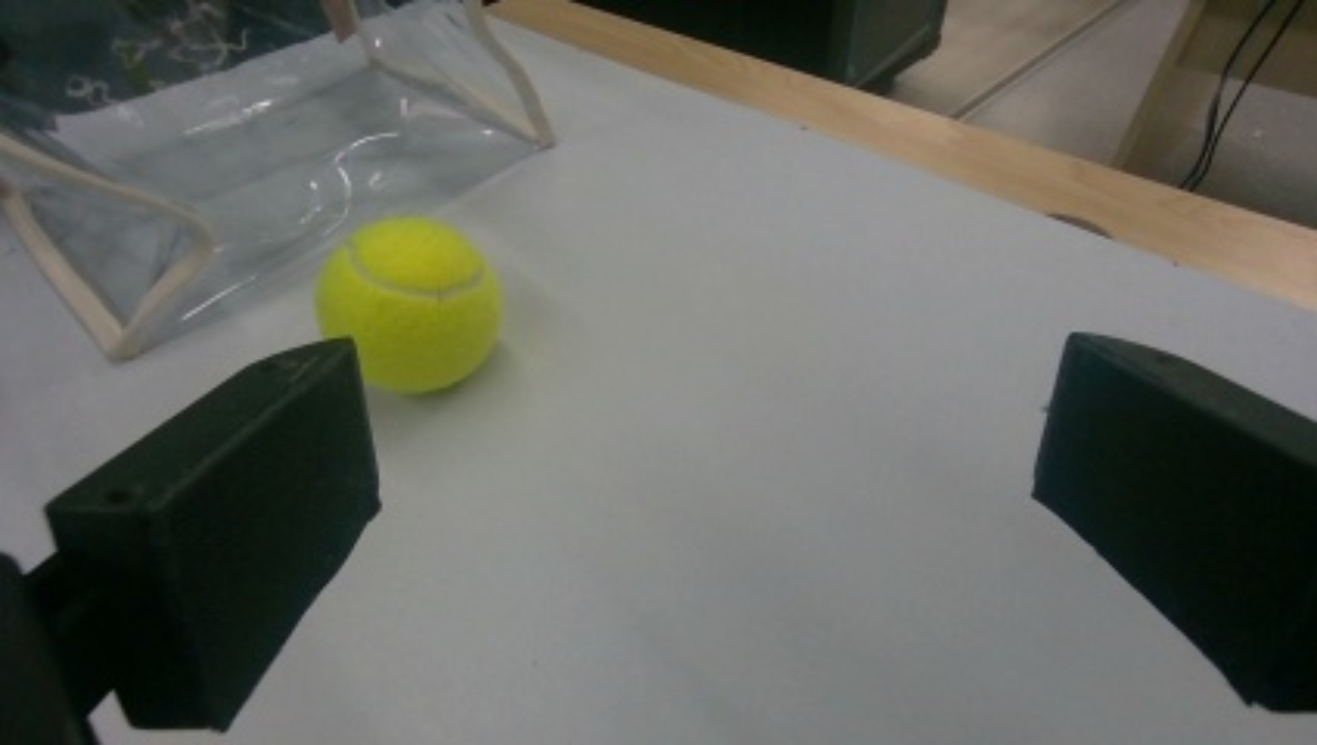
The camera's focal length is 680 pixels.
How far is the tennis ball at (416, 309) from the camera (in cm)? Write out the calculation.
True size ≈ 6.4 cm
Endpoints: (349, 237), (474, 371)
Size in pixels = sqrt((474 - 349)^2 + (371 - 237)^2) = 183 px
Distance = focal length * true size / size in pixels = 680 * 6.4 / 183 = 23.8 cm
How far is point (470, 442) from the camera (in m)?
0.253
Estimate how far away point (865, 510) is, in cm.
22.3
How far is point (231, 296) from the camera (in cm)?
32.3
